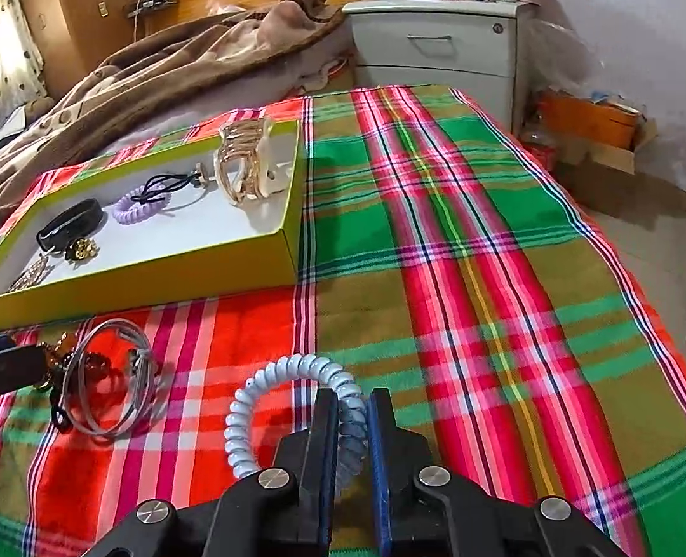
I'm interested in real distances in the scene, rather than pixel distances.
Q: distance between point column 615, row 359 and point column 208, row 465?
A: 173 mm
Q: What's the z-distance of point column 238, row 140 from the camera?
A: Maybe 231 mm.
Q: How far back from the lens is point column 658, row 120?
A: 838 mm.
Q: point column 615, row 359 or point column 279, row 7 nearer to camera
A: Point column 615, row 359 is nearer the lens.
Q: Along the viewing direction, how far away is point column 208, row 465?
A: Its depth is about 132 mm.
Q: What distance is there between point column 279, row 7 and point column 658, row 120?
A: Roughly 1134 mm.
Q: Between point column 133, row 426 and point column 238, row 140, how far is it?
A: It's about 176 mm.
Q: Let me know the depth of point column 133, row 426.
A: The depth is 146 mm.
